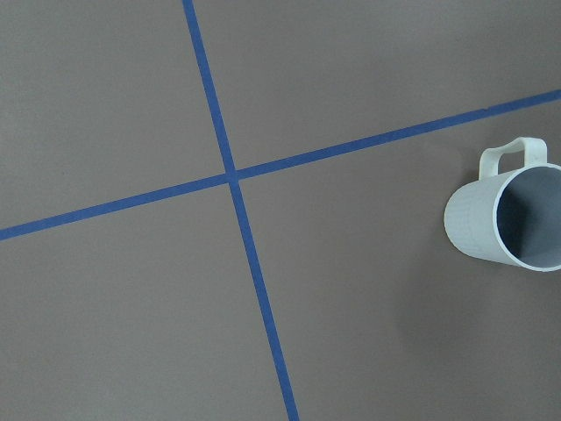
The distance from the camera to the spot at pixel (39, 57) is forty centimetres.
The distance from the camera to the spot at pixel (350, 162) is forty-one centimetres.
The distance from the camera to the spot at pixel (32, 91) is forty centimetres.
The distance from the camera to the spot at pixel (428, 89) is forty-two centimetres.
